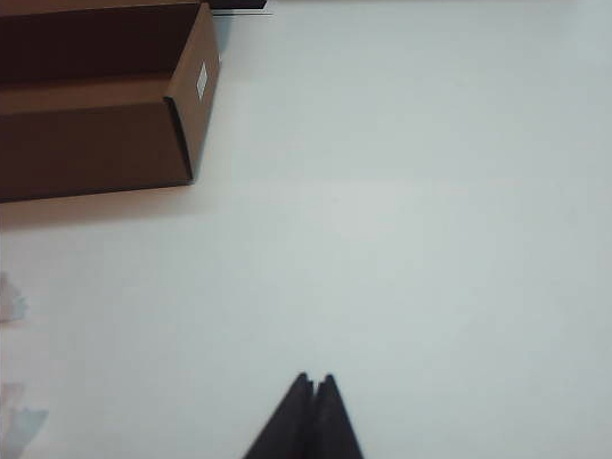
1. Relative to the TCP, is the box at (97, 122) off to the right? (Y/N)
N
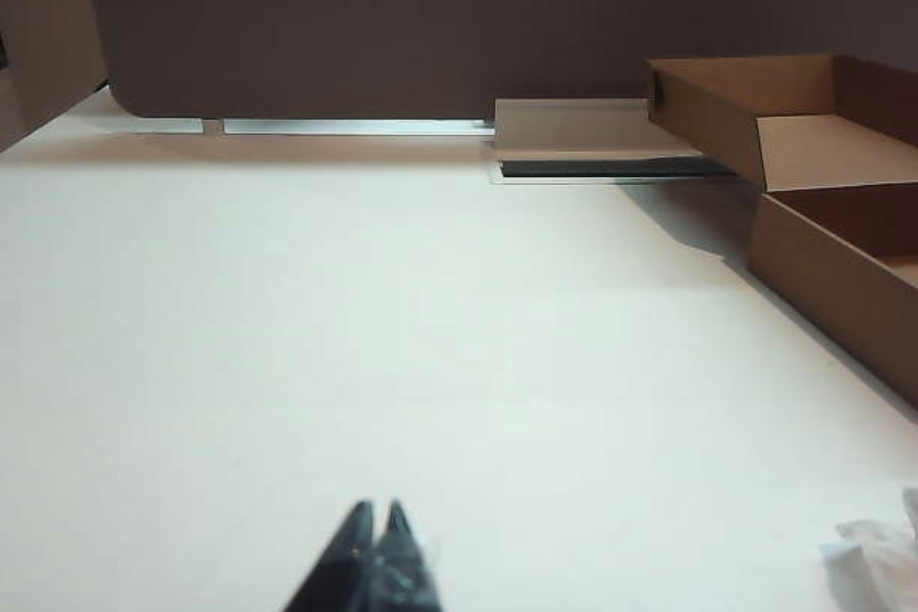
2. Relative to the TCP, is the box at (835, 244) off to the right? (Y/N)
Y
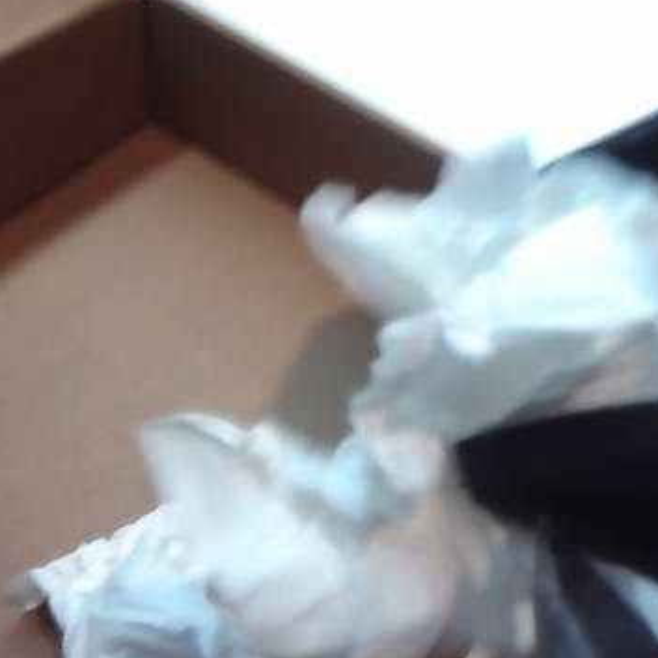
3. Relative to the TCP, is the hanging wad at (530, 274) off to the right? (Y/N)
Y
